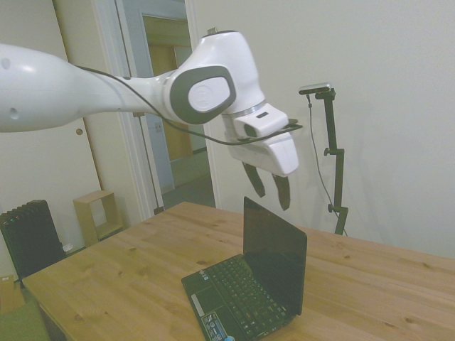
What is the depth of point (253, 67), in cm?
47.8
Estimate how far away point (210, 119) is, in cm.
45.9
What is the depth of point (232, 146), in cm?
61.8
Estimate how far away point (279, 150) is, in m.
0.468
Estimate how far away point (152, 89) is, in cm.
51.4
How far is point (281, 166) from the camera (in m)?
0.477
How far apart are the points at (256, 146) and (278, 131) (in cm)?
6.3
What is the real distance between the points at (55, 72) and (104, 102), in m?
0.122
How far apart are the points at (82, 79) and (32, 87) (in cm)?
9.0
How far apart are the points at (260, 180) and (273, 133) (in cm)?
18.1
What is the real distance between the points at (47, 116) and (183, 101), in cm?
18.0
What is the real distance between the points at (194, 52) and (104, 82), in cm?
15.8
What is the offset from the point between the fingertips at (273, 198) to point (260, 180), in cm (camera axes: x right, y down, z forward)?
-2.5, -3.9, 2.3
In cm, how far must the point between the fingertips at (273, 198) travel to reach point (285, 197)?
5.6
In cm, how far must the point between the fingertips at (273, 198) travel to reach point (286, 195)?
5.8
